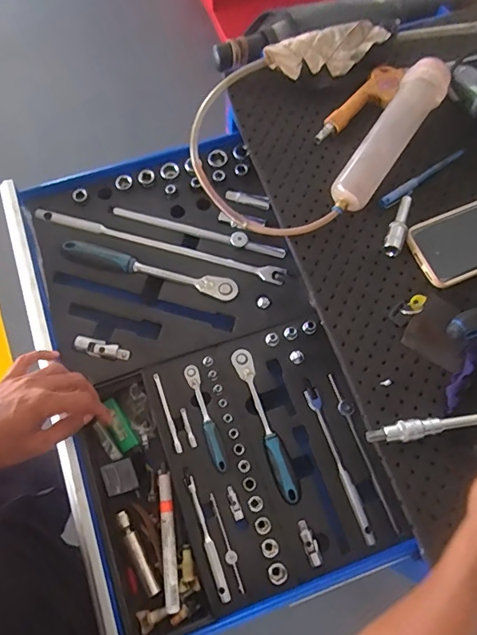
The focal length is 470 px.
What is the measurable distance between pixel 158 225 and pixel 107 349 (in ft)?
0.624

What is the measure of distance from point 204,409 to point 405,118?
0.433 meters

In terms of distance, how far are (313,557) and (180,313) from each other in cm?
32.9

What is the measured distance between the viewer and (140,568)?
1.714 feet

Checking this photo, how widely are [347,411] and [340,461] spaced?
0.199 ft

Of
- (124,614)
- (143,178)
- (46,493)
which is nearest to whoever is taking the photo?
(124,614)

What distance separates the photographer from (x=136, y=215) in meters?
0.663

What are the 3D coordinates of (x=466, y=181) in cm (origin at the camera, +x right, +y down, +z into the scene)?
(29.0, -17.3, 59.4)

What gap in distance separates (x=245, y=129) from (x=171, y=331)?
0.286m

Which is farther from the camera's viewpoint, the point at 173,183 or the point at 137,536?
the point at 173,183

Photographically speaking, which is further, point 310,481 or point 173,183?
point 173,183

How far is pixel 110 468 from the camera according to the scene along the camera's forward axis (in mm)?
554

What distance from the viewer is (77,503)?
0.502 m

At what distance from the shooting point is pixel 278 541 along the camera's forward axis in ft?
1.701

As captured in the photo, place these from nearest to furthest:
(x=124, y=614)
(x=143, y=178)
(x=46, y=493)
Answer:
(x=124, y=614)
(x=46, y=493)
(x=143, y=178)

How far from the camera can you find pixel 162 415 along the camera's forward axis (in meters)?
0.570

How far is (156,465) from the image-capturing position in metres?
0.576

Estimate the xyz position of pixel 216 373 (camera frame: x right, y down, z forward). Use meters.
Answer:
(-0.027, 0.069, 0.583)

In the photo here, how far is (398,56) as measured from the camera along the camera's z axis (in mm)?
670

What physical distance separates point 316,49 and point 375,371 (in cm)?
43.1

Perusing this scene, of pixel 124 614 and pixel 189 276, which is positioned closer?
pixel 124 614

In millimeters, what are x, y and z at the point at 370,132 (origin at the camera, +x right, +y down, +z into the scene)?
(161, -226, 569)

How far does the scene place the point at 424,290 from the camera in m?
0.542
